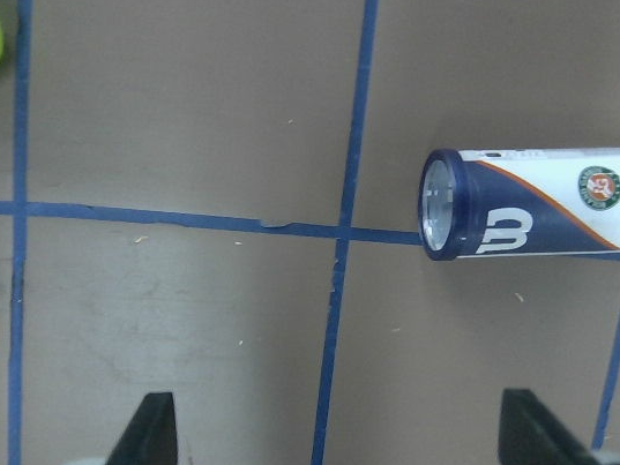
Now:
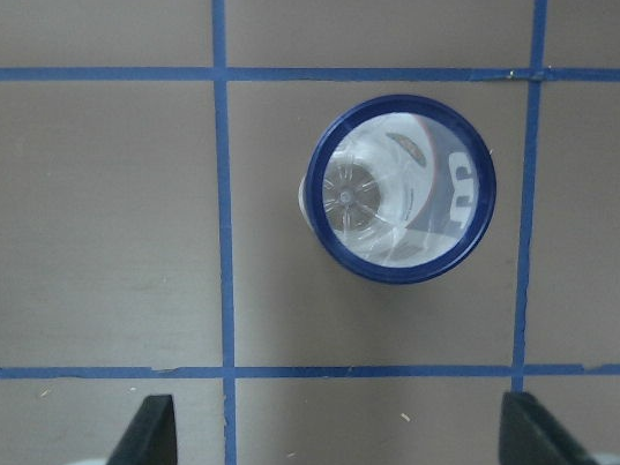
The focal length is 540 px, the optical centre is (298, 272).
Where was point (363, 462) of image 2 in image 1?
[471, 343]
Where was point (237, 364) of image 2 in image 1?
[354, 223]
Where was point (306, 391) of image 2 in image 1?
[422, 261]
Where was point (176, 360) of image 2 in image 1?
[288, 214]
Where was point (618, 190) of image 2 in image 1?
out of view
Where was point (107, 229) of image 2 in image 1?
[231, 57]
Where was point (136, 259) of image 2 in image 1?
[259, 95]
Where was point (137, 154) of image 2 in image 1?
out of view
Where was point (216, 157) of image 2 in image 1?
out of view
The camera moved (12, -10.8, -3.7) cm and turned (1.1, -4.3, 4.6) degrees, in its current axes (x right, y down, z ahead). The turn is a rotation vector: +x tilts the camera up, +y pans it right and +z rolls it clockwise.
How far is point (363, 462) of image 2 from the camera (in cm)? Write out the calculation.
In image 1: (471, 343)
Lens distortion: small
Corrected for the turn = (471, 343) rotated by (-1.1, 4.3, -4.6) degrees = (523, 339)
Disparity in x = 523 − 363 = 160 px
Pixels from centre = 523 − 298 = 225 px
Depth = (focal length × move right − pixels from centre × move ahead) / disparity = (540 × 12 − 225 × (-3.7)) / 160 = (6480 − (-832.5)) / 160 = 7312.5 / 160 = 45.7 cm
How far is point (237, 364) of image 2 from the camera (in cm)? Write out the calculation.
In image 1: (354, 223)
Lens distortion: small
Corrected for the turn = (354, 223) rotated by (-1.1, 4.3, -4.6) degrees = (391, 227)
Disparity in x = 391 − 237 = 154 px
Pixels from centre = 391 − 298 = 93 px
Depth = (focal length × move right − pixels from centre × move ahead) / disparity = (540 × 12 − 93 × (-3.7)) / 154 = (6480 − (-344.1)) / 154 = 6824.1 / 154 = 44.3 cm
